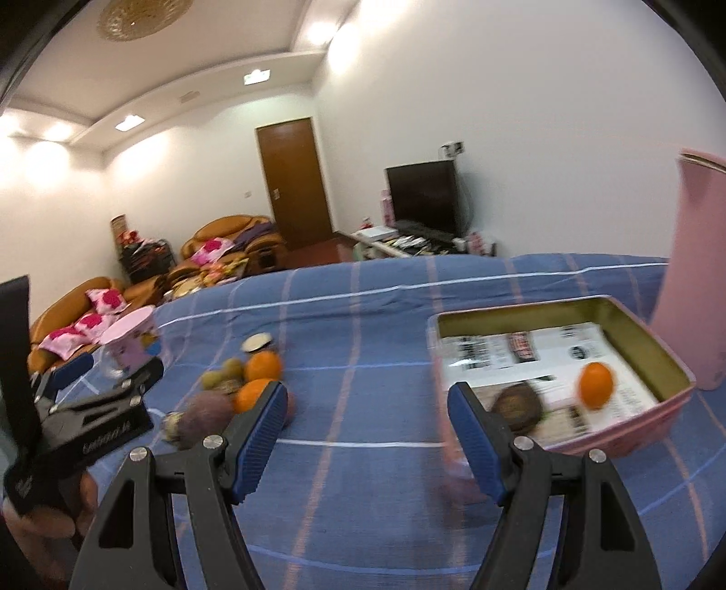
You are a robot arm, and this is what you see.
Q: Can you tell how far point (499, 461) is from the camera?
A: 6.5 centimetres
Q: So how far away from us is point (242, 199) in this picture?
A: 365.6 centimetres
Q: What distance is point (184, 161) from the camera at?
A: 307.2 centimetres
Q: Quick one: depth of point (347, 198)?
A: 347.7 centimetres
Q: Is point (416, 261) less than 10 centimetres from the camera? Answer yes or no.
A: no
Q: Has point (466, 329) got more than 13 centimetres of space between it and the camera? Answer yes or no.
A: yes
